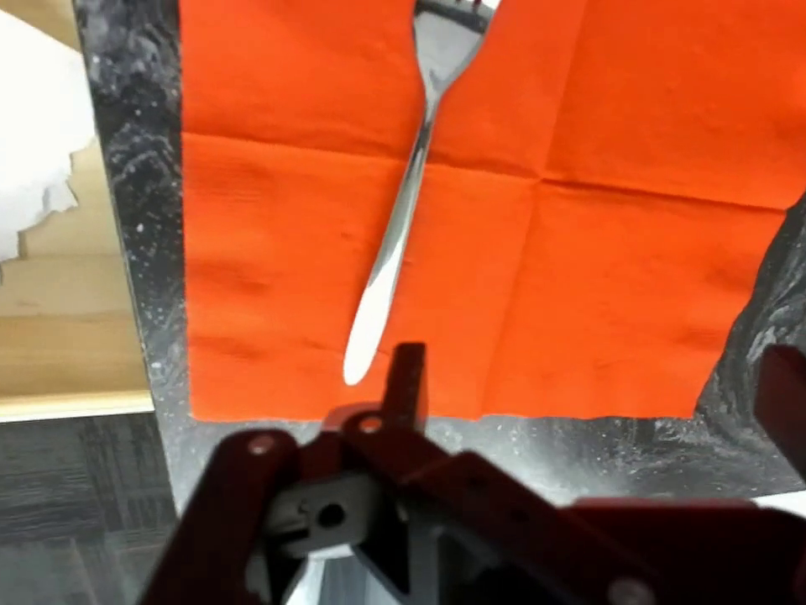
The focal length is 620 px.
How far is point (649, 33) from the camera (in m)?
0.223
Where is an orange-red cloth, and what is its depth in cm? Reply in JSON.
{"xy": [630, 128], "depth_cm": 24.0}
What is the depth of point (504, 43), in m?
0.211
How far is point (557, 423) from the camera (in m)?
0.318
